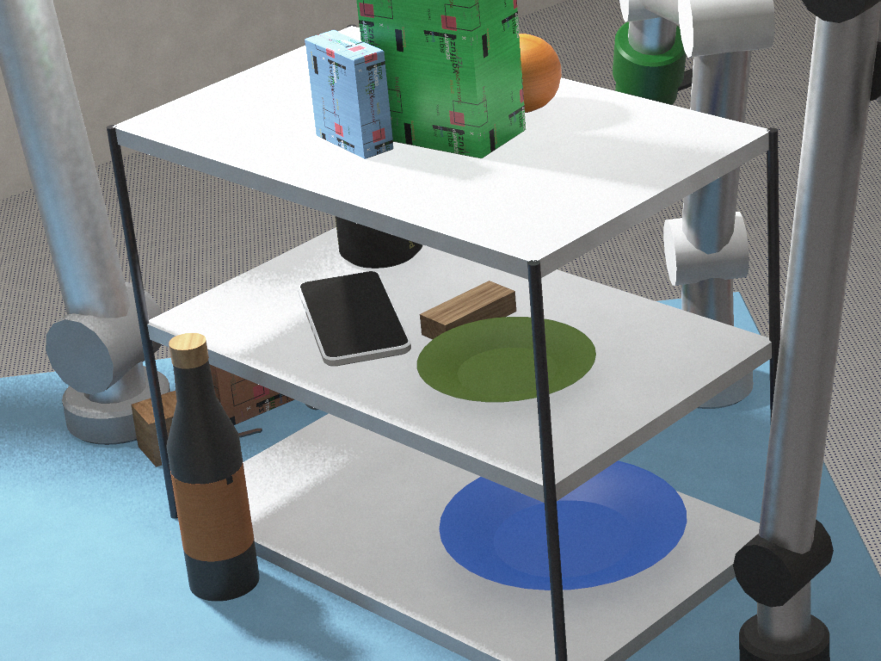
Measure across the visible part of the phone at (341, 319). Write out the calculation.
Physical size ~ 7.2 cm
Edge pixels: (311, 325), (396, 310)
Size in pixels = sqrt((396 - 311)**2 + (325 - 310)**2) = 86 px
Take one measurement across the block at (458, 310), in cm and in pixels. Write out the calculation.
Physical size ~ 8.5 cm
Edge pixels: (421, 322), (514, 293)
Size in pixels = sqrt((514 - 421)**2 + (322 - 293)**2) = 97 px
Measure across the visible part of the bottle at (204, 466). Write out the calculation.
Physical size ~ 5.9 cm
Edge pixels: (170, 472), (242, 461)
Size in pixels = sqrt((242 - 170)**2 + (472 - 461)**2) = 73 px
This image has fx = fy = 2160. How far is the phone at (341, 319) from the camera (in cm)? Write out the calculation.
Distance = focal length * physical size / size in pixels = 2160 * 7.2 / 86 = 180.8 cm
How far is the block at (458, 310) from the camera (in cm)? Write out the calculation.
Distance = focal length * physical size / size in pixels = 2160 * 8.5 / 97 = 189.3 cm
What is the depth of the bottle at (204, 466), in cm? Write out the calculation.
Distance = focal length * physical size / size in pixels = 2160 * 5.9 / 73 = 174.6 cm
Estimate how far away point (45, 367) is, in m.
4.000
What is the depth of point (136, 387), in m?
2.072
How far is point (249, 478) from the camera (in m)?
1.961
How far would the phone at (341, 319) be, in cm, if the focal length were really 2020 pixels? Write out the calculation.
Distance = focal length * physical size / size in pixels = 2020 * 7.2 / 86 = 169.1 cm
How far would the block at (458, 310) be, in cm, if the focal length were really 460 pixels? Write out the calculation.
Distance = focal length * physical size / size in pixels = 460 * 8.5 / 97 = 40.3 cm
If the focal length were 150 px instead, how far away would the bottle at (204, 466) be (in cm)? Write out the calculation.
Distance = focal length * physical size / size in pixels = 150 * 5.9 / 73 = 12.1 cm
